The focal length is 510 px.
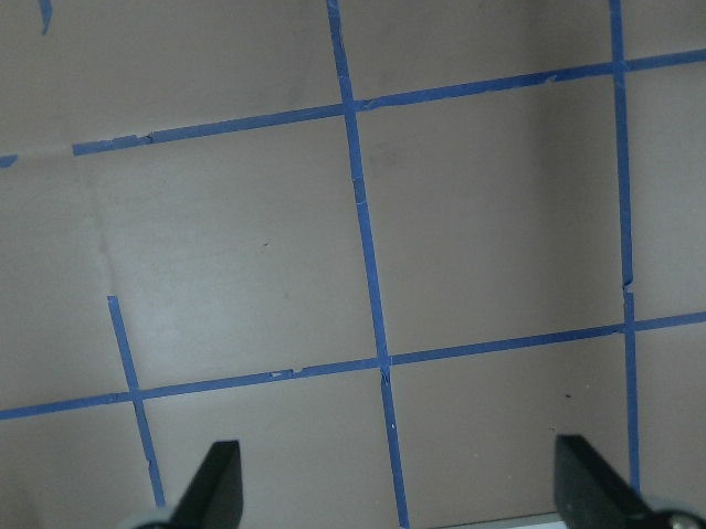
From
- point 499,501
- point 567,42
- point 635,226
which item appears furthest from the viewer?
point 499,501

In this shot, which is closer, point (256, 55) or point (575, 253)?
point (256, 55)

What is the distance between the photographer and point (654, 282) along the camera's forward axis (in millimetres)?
484

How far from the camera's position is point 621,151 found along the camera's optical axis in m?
0.460

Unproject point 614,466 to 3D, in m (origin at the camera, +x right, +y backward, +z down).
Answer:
(0.268, -0.522, 0.207)

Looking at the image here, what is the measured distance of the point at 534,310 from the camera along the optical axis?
49.0 centimetres

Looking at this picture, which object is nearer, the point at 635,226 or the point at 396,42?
the point at 396,42

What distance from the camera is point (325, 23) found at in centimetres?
44.0

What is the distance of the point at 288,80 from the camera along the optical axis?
1.473 feet

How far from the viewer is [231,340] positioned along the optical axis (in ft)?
1.628

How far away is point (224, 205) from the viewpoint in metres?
0.471

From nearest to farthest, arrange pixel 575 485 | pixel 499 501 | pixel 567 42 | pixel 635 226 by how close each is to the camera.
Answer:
1. pixel 575 485
2. pixel 567 42
3. pixel 635 226
4. pixel 499 501

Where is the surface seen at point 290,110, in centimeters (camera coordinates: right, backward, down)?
(-5.6, -45.4, -13.6)

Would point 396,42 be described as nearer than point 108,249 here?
Yes

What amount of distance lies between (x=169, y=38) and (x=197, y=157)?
4.04 inches

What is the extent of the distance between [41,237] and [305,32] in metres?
0.305

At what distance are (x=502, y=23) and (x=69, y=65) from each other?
14.84 inches

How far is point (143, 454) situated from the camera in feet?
1.707

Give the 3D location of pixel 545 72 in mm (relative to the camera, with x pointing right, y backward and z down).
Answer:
(168, -447, -168)

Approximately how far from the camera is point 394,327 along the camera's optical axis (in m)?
0.493

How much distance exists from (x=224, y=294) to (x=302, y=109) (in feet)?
0.606

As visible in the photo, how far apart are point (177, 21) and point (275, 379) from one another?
1.102 feet

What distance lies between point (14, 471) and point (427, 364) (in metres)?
0.434
